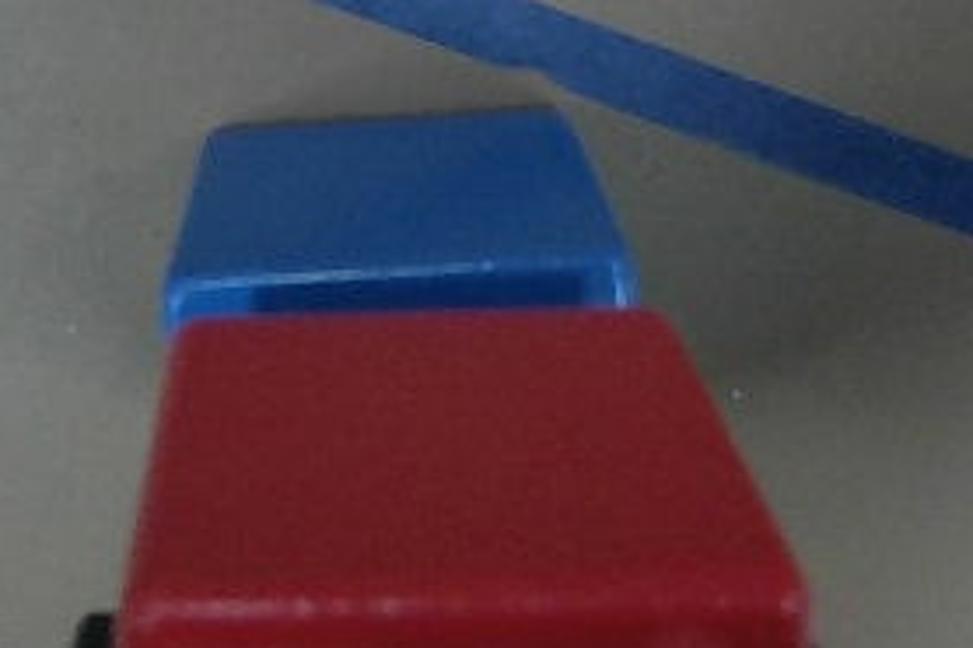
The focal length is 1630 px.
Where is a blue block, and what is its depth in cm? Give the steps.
Location: (425, 211)
Edge pixels: (182, 226), (605, 206)
Size in the image = √((605 - 182)² + (226 - 206)²) = 423 px
Actual size ≈ 4.8 cm
Distance from the camera = focal length × actual size / size in the image = 1630 × 4.8 / 423 = 18.5 cm
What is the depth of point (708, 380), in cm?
22.4
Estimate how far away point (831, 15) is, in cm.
20.9
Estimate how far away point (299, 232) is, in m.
0.180
